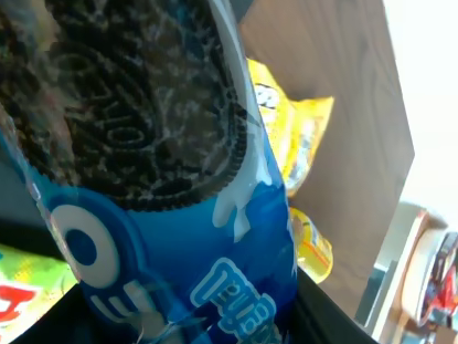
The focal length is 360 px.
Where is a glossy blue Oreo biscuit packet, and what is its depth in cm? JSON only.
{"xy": [92, 35], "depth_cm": 5.0}
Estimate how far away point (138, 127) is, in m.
0.055
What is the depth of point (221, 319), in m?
0.064
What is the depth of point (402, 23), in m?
0.492
